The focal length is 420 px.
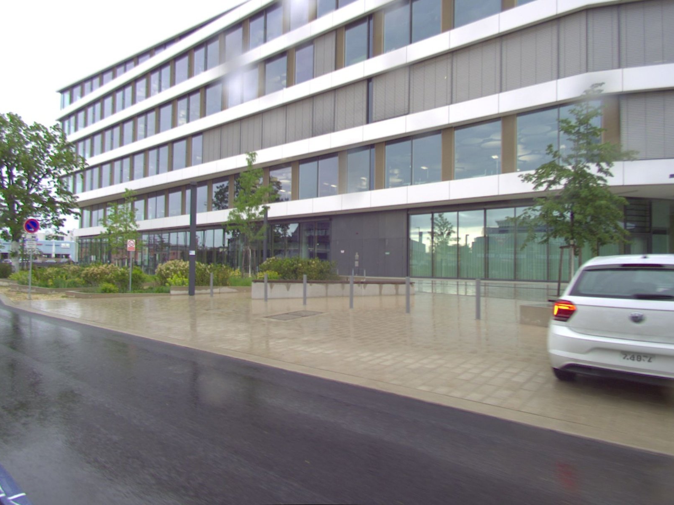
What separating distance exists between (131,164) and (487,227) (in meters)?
40.4

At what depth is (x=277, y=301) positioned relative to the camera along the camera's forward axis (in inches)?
584

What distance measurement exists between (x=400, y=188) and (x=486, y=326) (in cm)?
1827

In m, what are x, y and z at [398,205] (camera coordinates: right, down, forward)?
(3.80, -2.82, 26.26)

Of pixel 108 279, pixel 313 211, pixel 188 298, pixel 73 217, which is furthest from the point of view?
pixel 73 217

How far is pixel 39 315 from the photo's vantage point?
38.7ft

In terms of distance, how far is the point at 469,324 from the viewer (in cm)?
916

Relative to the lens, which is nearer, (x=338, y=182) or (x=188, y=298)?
(x=188, y=298)

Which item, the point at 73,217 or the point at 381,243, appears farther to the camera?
the point at 73,217

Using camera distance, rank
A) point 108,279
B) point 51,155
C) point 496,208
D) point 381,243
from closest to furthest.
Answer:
point 108,279 < point 496,208 < point 381,243 < point 51,155

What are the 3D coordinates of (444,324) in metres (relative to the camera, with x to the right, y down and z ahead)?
(2.29, 1.49, 9.07)

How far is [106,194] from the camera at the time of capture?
49.6 meters

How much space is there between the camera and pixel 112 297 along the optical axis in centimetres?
1656

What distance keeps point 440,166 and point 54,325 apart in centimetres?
2086

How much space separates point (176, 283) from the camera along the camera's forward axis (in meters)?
18.5

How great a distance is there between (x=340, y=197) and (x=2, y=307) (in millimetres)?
19891

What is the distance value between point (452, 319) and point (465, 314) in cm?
101

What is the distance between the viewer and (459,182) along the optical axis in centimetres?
2387

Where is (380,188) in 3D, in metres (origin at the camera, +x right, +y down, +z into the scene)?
(2.84, -4.10, 27.69)

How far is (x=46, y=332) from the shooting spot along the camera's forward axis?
884 cm

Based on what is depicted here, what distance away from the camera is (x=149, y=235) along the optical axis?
158 ft

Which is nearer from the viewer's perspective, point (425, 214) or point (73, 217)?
point (425, 214)

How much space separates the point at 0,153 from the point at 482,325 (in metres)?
38.2
